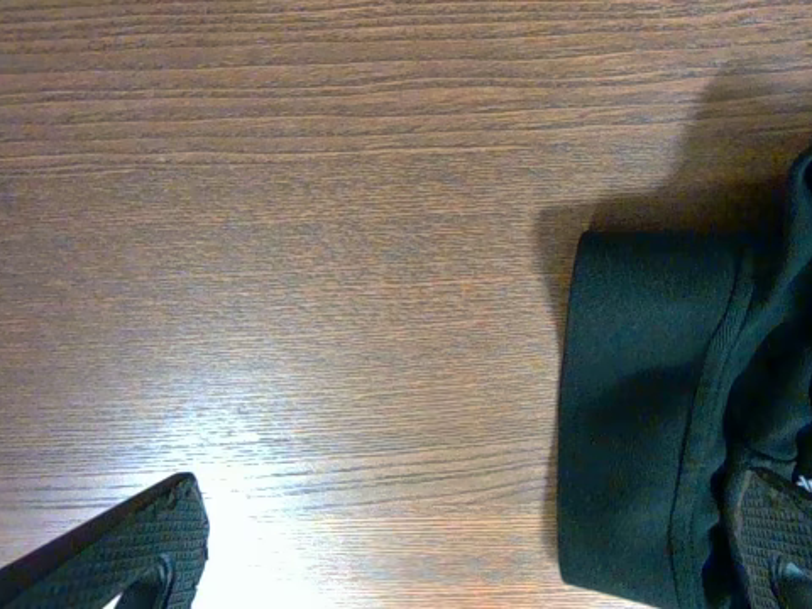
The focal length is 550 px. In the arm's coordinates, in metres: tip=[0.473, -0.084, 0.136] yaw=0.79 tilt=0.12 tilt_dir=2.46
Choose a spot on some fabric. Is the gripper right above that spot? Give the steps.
Fabric: pixel (799, 352)
Spot straight below the gripper: (477, 274)
Error right in the picture ≈ 0.124 m
Error up in the picture ≈ -0.022 m
Picture right, in the arm's axes = (cos(yaw), sin(yaw)) = (cos(0.79), sin(0.79)) = (0.704, 0.710)
Picture up, in the arm's axes = (-sin(yaw), cos(yaw)) = (-0.710, 0.704)
Move = error right * picture right + error up * picture up = 0.124 * (0.704, 0.710) + (-0.022) * (-0.710, 0.704) = (0.103, 0.073) m
Target = tip + move = (0.473, -0.084) + (0.103, 0.073) = (0.576, -0.011) m
Distance to move = sqrt(0.103^2 + 0.073^2) = 0.126 m
Lined up (within 0.02 m)? 0.126 >= 0.02, so no
